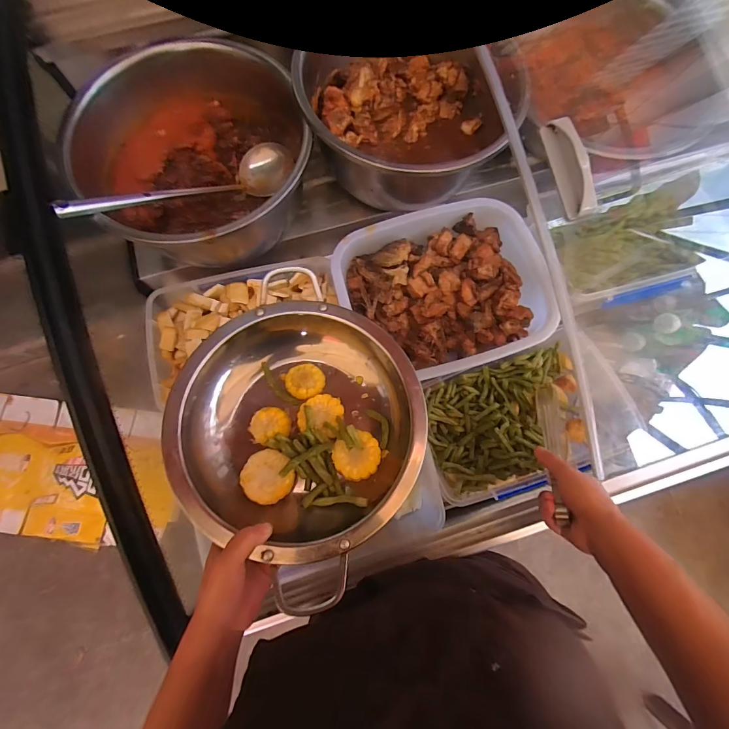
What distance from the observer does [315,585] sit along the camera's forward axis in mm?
467

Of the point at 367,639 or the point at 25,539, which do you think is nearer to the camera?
the point at 367,639

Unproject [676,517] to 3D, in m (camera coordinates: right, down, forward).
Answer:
(0.999, 0.490, 1.159)

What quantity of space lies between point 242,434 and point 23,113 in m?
0.433

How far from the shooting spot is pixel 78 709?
42.86 inches

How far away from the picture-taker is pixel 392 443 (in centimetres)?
42.7

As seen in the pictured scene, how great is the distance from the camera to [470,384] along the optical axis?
23.92 inches

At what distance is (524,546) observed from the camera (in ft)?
4.064

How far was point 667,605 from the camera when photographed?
0.293 metres

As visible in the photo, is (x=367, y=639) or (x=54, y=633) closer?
(x=367, y=639)

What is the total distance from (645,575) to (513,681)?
177mm

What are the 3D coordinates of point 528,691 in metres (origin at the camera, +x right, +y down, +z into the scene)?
(0.097, 0.193, 0.213)

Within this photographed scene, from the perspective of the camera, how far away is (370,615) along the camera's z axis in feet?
1.036

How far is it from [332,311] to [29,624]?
1489 millimetres

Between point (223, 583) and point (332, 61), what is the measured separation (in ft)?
2.395

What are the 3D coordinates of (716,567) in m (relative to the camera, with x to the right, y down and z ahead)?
(1.197, 0.690, 1.233)

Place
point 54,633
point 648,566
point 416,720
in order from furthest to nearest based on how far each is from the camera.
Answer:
point 54,633 > point 648,566 > point 416,720

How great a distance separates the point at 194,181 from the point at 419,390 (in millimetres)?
483

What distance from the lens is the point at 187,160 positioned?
57.0 cm

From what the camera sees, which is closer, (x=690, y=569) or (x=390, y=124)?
(x=390, y=124)

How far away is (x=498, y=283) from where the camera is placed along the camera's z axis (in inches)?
23.58

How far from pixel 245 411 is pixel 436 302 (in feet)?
1.152

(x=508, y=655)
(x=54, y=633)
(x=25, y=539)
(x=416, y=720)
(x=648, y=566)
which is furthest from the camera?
(x=25, y=539)
